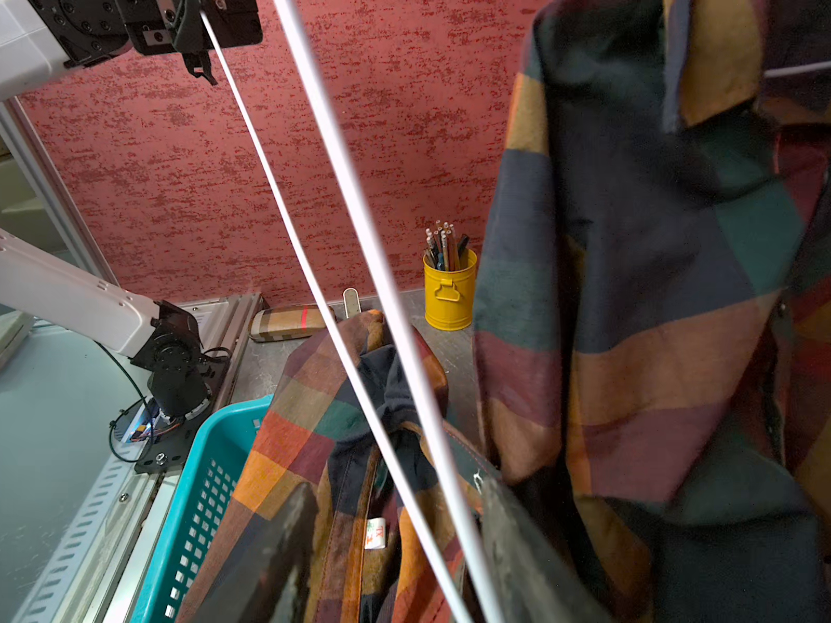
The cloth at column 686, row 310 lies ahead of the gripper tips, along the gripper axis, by 12.7 centimeters.
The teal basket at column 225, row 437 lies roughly 34.7 centimeters from the fingertips.
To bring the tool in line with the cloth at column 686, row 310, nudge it right.
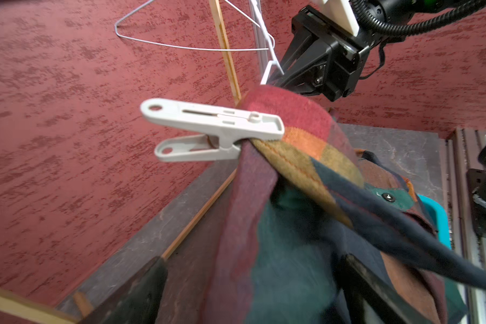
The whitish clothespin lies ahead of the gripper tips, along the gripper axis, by 1.0 centimeters.
